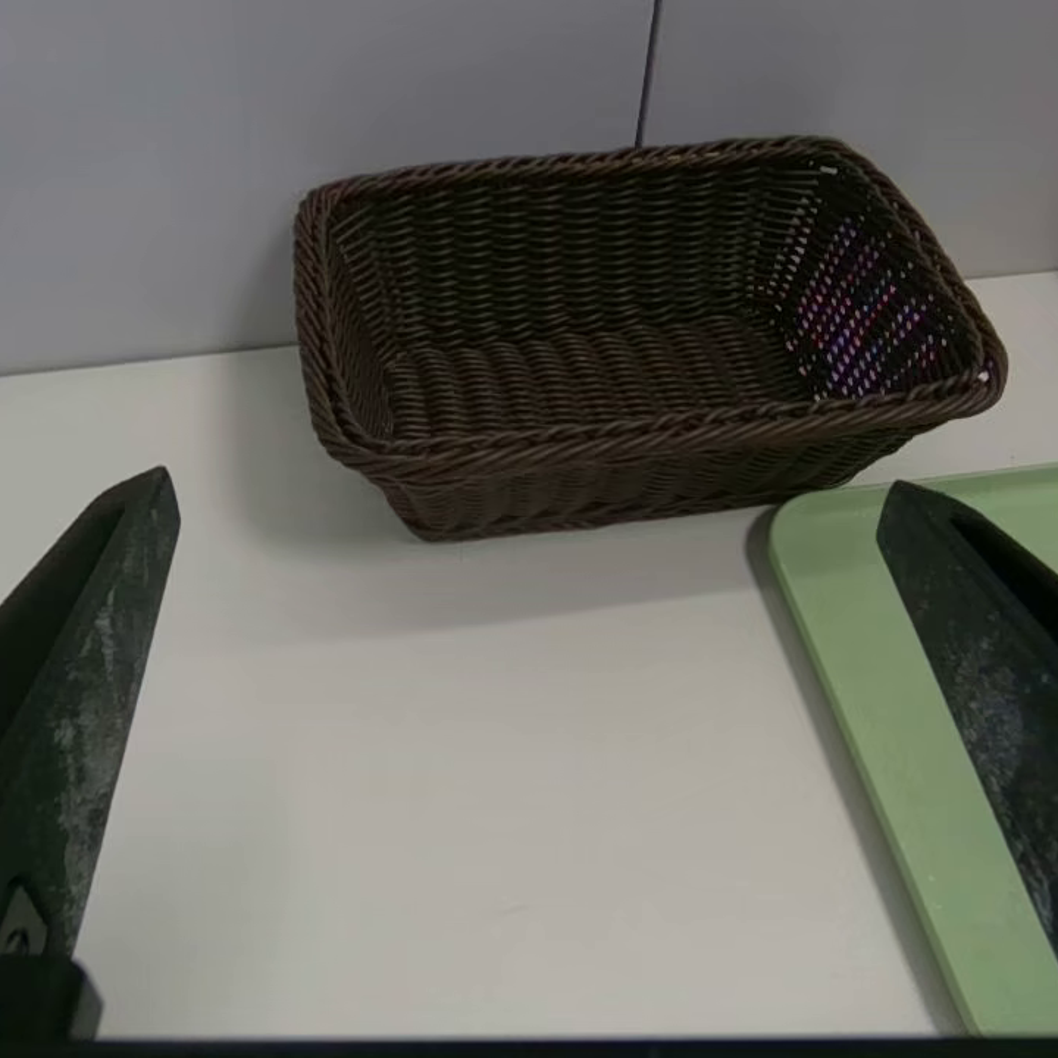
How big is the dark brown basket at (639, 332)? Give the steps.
Physical size ≈ 29.8 cm
Edge pixels: (302, 365), (974, 302)
Apparent size = √((974 − 302)² + (365 − 302)²) = 675 px
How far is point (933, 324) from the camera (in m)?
0.432
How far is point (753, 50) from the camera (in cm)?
46.2
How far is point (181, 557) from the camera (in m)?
0.471
